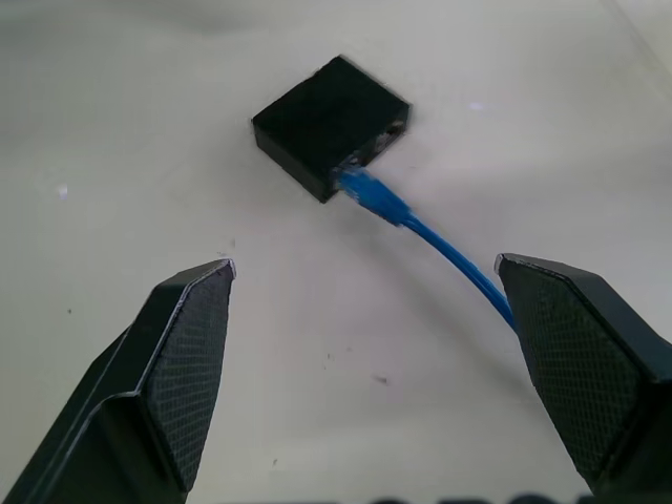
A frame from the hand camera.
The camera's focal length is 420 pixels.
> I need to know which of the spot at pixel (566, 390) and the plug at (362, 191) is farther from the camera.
the plug at (362, 191)
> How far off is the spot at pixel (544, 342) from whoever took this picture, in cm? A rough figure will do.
8 cm
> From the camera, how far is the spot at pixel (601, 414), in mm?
66 mm
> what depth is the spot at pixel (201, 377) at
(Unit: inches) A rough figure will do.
3 in
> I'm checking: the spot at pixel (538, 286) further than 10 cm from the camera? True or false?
false
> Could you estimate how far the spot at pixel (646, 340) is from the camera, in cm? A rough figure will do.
6 cm
